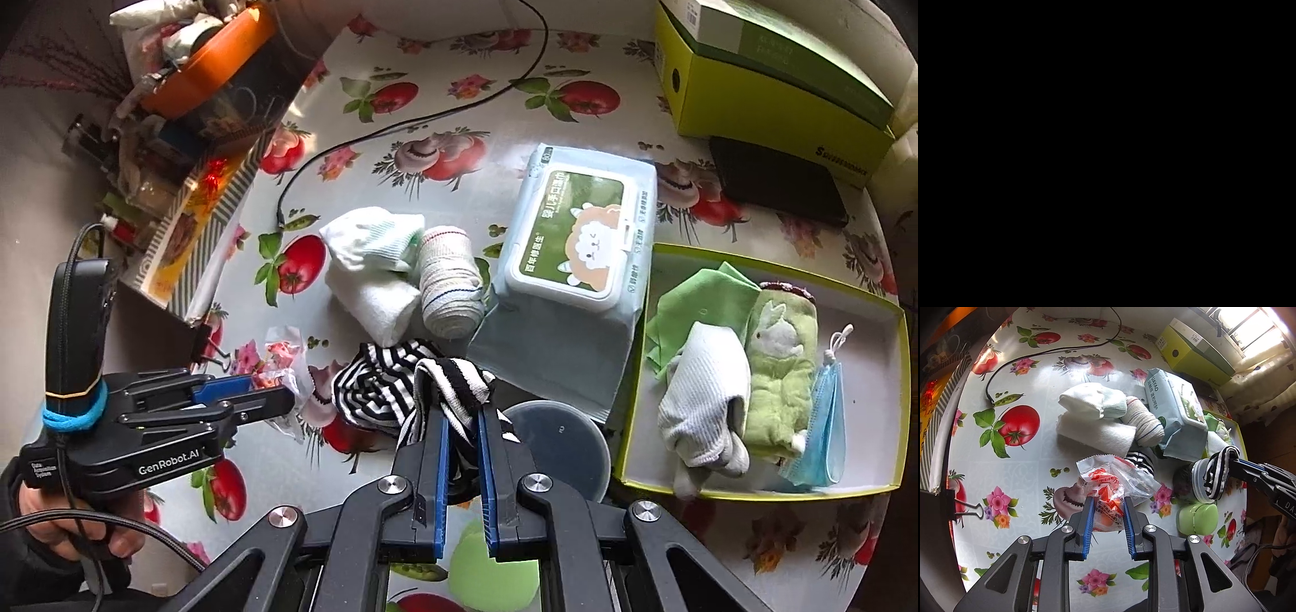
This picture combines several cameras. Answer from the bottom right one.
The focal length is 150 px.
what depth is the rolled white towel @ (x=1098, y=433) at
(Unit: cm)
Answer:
Approximately 17.9 centimetres
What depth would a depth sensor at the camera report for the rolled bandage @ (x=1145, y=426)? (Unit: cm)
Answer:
Approximately 19.0 centimetres
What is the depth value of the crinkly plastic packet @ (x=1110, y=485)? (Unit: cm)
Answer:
Approximately 11.6 centimetres
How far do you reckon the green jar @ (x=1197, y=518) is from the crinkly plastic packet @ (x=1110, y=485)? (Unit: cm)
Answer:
Approximately 15.6 centimetres
